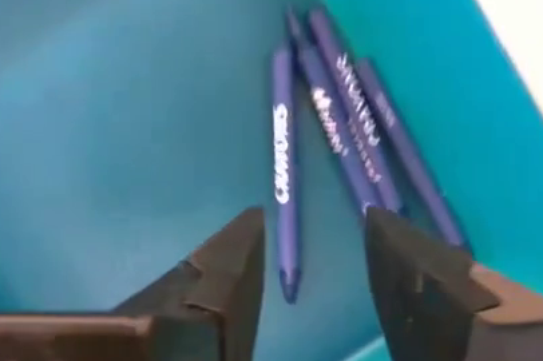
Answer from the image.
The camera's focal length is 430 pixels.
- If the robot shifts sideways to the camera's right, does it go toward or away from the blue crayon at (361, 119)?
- toward
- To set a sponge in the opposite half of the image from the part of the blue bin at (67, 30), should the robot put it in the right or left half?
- right
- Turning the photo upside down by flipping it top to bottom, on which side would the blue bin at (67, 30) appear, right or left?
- left
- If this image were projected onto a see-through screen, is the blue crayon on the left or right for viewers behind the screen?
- left
